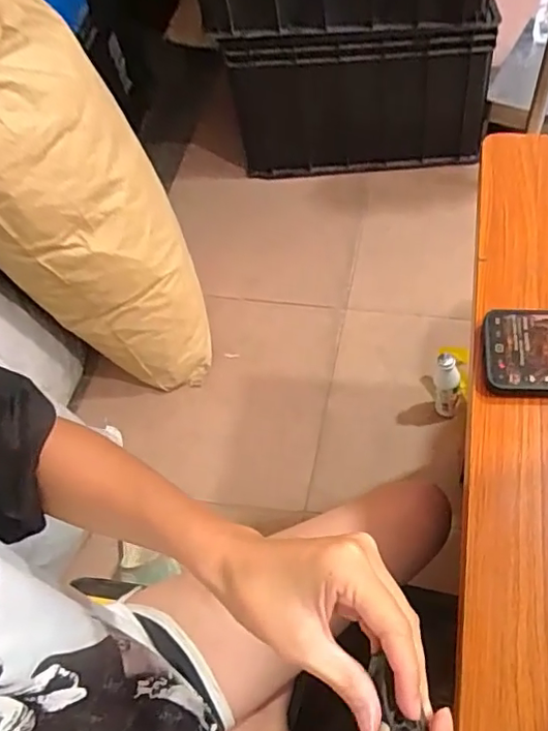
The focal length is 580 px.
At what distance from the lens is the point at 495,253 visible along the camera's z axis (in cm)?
53.9

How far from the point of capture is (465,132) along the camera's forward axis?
64.15 inches

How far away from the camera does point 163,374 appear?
1.284 metres

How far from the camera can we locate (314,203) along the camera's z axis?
1660 millimetres

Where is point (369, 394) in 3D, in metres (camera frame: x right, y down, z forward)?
(0.219, 0.077, 1.219)

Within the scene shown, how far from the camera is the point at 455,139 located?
1.654 metres

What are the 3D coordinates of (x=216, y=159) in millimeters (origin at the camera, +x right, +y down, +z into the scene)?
(-109, -518, 1831)

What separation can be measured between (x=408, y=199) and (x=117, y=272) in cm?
84.4

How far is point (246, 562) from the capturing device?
0.885 feet

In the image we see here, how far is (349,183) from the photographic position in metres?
1.757

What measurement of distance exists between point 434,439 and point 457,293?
0.386 m

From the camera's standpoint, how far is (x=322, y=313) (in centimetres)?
140.1

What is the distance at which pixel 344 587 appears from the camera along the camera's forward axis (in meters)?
0.238

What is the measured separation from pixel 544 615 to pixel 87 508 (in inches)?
11.74

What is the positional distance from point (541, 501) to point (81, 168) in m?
0.911

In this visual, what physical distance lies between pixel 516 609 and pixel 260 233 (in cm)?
135.3

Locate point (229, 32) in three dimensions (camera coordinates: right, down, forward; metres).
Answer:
(-0.053, -0.685, 1.520)

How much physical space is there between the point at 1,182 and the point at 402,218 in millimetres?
888
